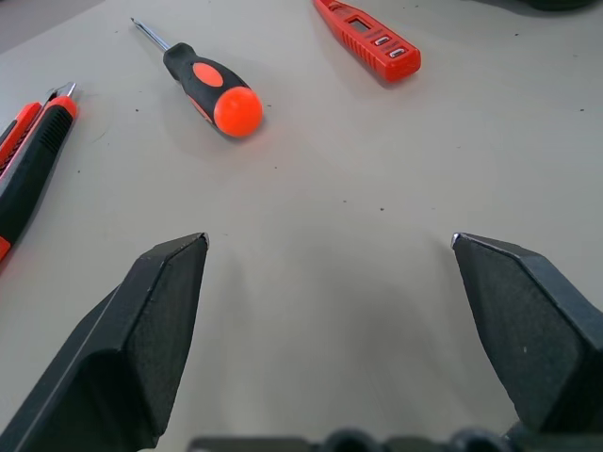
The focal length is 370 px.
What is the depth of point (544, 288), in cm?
6.8
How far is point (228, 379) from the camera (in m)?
0.103
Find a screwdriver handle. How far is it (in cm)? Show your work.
Location: (219, 93)
Edge pixels: (195, 106), (230, 70)
Apparent size = √((230 − 195)² + (106 − 70)²) = 50 px
Actual size ≈ 2.3 cm
Depth = focal length × actual size / apparent size = 370 × 2.3 / 50 = 17.0 cm
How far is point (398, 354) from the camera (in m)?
0.101
